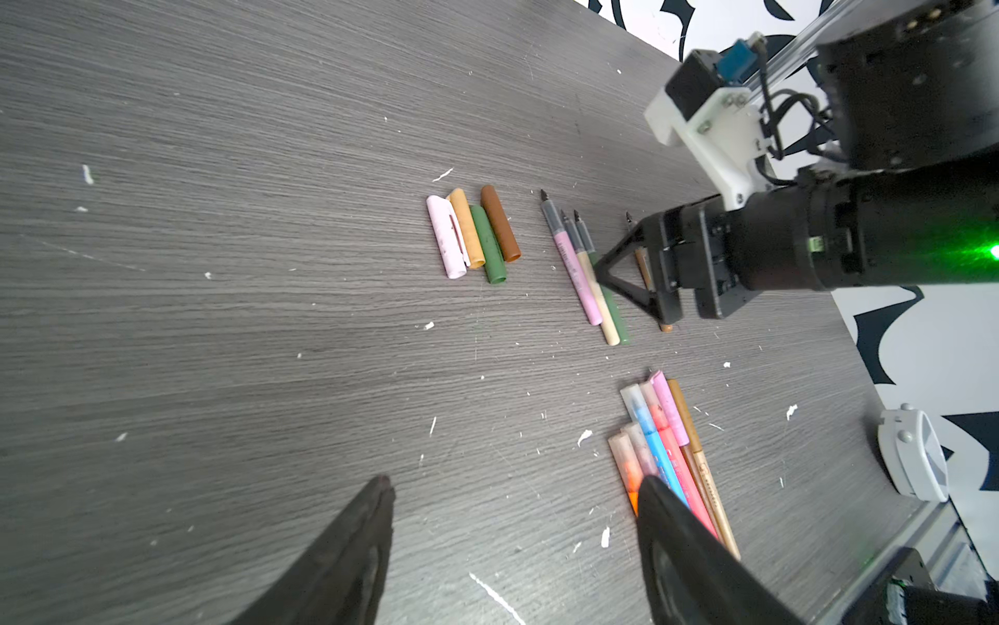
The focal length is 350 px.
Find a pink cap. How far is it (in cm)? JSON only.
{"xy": [442, 211], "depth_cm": 25.1}
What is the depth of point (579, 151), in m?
0.377
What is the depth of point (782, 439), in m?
0.376
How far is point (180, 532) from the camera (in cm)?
14.5
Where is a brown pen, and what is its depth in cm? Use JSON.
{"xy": [692, 450], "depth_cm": 28.8}
